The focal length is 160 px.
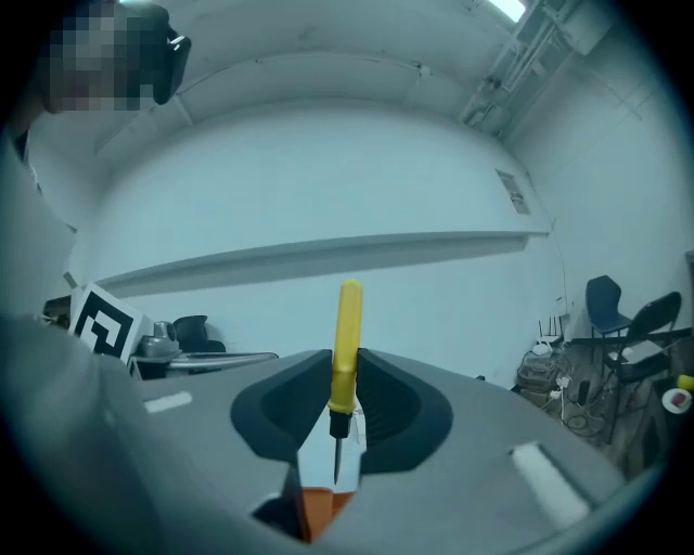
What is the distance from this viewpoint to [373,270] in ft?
3.340

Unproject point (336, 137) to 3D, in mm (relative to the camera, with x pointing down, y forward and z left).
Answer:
(-1089, 1076, 92)

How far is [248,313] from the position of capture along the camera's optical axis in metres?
0.886

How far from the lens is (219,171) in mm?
917

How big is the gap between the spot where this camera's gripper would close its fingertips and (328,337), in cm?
84.9

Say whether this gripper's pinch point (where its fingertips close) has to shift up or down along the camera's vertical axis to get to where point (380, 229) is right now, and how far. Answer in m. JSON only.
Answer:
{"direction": "up", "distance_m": 0.319}

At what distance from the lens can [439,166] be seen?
113.5cm

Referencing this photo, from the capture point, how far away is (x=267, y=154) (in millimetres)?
978

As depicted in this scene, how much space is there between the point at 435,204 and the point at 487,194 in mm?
689

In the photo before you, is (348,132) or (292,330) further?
(348,132)

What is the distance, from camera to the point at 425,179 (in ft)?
3.532

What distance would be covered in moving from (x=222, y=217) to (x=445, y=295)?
1543 mm

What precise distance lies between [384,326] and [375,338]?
0.087 meters

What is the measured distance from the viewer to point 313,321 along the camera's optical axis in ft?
2.989

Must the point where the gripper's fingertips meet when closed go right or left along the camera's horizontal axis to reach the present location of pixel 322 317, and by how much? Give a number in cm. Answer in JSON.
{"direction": "left", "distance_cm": 14.2}

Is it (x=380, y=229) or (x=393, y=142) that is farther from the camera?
(x=393, y=142)

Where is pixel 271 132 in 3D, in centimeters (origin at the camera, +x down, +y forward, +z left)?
(-117.0, 103.0, 63.3)

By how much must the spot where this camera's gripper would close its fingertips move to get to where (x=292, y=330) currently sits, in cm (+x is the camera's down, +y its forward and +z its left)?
(26.9, 78.0, 31.5)

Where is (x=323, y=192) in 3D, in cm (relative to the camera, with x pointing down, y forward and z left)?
(-51.2, 95.6, 15.4)

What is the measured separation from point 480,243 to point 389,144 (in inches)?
44.01

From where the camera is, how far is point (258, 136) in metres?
1.012

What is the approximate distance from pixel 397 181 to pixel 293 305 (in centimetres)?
107.5

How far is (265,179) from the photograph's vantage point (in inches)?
36.78

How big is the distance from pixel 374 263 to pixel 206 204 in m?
1.220

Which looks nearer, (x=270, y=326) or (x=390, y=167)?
(x=270, y=326)
